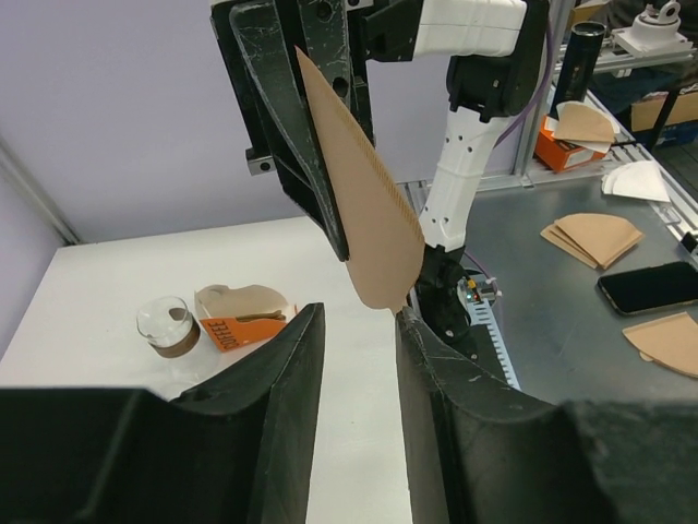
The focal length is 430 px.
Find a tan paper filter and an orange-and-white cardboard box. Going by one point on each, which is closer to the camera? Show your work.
Tan paper filter: pixel (372, 262), depth ≈ 17.2 cm
Orange-and-white cardboard box: pixel (241, 317), depth ≈ 64.6 cm
Depths: 17.2 < 64.6
Closer to the camera: tan paper filter
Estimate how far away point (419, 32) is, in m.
0.351
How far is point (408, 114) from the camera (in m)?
0.840
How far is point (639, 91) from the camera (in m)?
1.245
